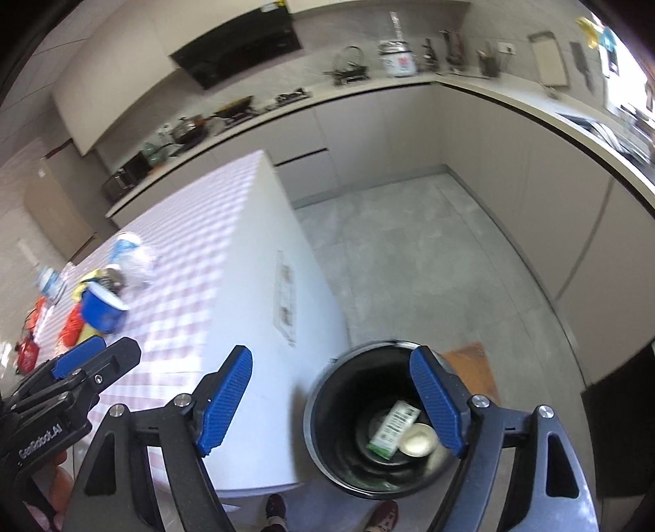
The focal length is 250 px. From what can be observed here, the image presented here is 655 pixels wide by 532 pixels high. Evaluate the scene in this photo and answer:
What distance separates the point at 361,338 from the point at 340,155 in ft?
4.164

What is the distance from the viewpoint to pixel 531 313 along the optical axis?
3.000 feet

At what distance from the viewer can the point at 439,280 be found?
1201 mm

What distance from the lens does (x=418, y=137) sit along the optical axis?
152.9 centimetres

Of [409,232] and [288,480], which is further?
[409,232]

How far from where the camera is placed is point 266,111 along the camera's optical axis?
4.634 feet

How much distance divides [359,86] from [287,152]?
0.688 m

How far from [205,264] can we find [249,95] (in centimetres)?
210.2

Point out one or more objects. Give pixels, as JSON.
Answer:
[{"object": "blue cup", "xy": [100, 313]}, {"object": "white rice cooker", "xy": [399, 61]}]

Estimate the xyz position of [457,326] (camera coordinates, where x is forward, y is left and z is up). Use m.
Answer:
(1.024, -0.580, -0.202)

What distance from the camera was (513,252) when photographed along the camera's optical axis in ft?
3.750

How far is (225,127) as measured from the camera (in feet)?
4.975

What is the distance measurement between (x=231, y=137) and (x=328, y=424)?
176.9cm

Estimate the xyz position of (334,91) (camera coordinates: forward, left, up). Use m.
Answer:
(1.299, -0.037, 1.245)

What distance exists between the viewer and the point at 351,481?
28.3 centimetres

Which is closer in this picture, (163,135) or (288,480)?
(288,480)

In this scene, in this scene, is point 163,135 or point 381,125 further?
point 163,135

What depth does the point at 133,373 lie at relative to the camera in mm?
222
